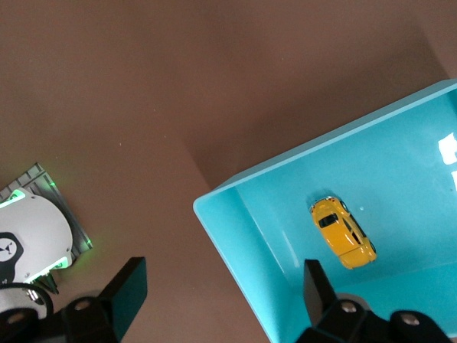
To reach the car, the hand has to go right.
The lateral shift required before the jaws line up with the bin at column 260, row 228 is 3 centimeters right.
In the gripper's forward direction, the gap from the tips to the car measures 20 centimeters.
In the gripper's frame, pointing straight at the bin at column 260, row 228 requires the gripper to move down.
